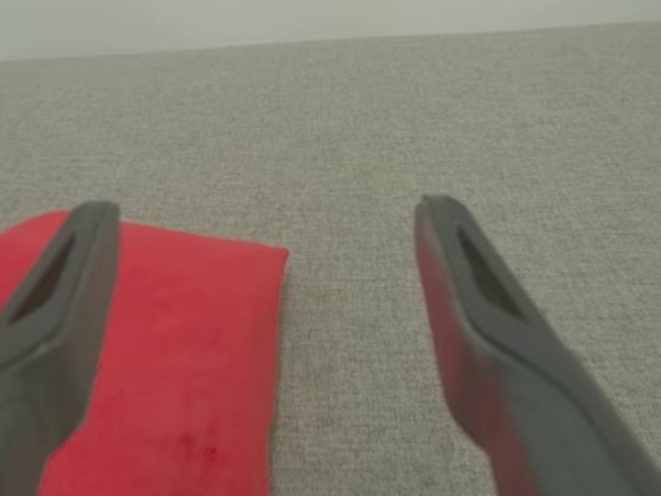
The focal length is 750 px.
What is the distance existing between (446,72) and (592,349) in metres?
0.211

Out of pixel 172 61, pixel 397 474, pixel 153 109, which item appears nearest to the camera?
pixel 397 474

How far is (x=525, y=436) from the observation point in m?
0.076

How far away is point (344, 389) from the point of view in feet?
0.724

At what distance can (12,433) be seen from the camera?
0.075 m

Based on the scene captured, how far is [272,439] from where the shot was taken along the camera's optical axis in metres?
0.209

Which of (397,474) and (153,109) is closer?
(397,474)

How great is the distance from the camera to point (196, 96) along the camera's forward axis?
0.384 meters

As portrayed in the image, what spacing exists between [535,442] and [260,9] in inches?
22.88

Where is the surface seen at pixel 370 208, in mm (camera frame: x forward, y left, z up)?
(287, -15, 16)

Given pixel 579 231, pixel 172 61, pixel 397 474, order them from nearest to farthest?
pixel 397 474
pixel 579 231
pixel 172 61

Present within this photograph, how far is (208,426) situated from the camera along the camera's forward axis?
0.191 m

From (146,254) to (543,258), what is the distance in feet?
0.441

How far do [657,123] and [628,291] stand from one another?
124 mm

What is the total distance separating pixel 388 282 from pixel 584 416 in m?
0.179

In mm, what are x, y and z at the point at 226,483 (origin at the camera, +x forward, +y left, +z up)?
(181, 25, -56)

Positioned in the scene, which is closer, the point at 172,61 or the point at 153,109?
the point at 153,109

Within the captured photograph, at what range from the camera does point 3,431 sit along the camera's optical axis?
74 mm

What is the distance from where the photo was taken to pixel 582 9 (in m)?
0.605

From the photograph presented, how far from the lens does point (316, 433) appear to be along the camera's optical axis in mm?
210

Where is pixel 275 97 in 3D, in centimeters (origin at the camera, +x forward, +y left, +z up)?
(37.5, 2.8, 7.7)

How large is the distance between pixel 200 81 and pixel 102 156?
3.67 inches
